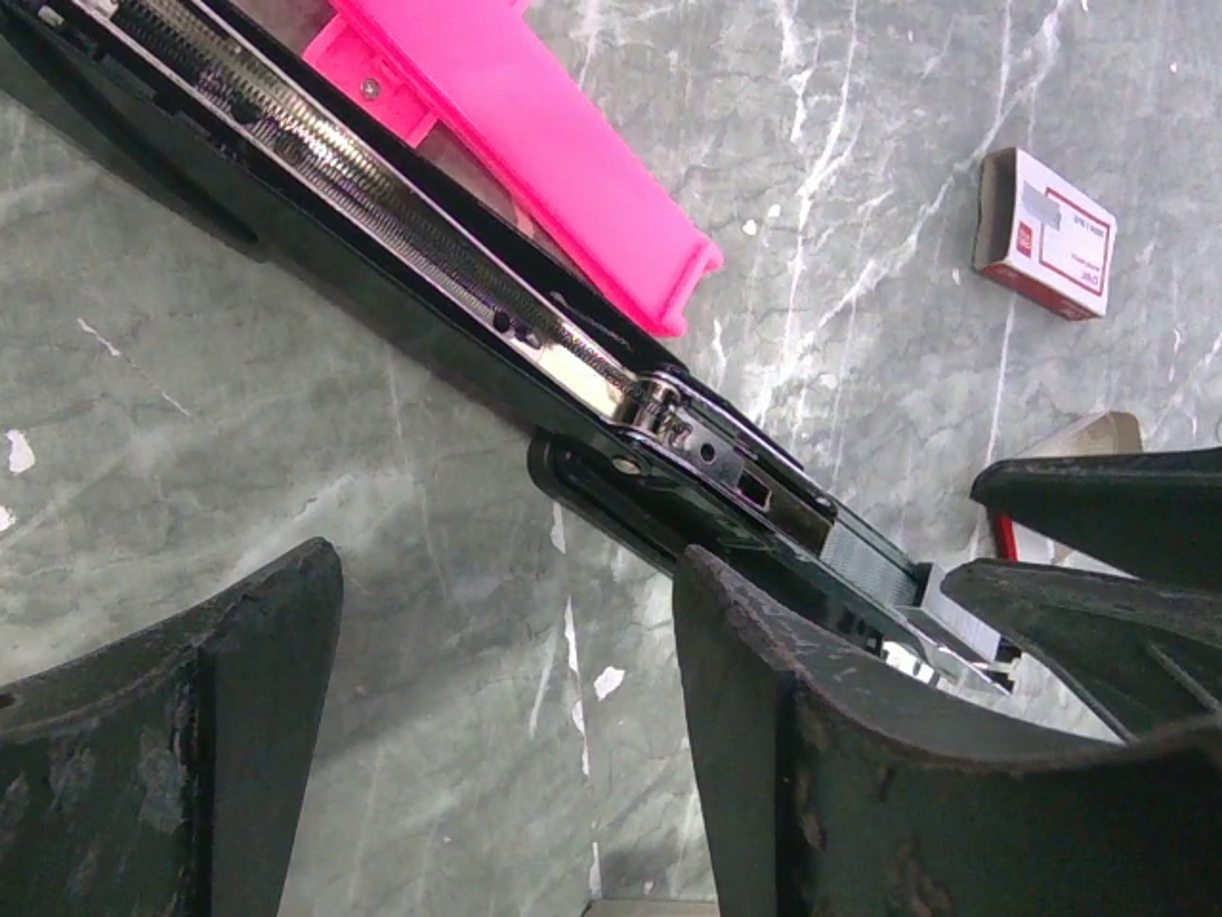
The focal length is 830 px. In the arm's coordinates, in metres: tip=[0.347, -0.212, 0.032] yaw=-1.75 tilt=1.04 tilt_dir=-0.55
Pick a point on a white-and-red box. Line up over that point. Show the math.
White-and-red box: pixel (1043, 247)
Spot straight below the gripper: (444, 552)
Offset right in the image ≈ 0.210 m
Offset up in the image ≈ 0.099 m
Image right, in the arm's axes = (cos(yaw), sin(yaw)) = (cos(-1.75), sin(-1.75)) = (-0.178, -0.984)
Image up, in the arm's axes = (-sin(yaw), cos(yaw)) = (0.984, -0.178)
Move = offset right × image right + offset up × image up = 0.210 × (-0.178, -0.984) + 0.099 × (0.984, -0.178) = (0.060, -0.224) m
Goal = tip + move = (0.347, -0.212) + (0.060, -0.224) = (0.407, -0.436) m
Distance to move = √(0.060² + (-0.224)²) = 0.232 m
Lined up before the move (within 0.02 m)? 0.232 ≥ 0.02, so no
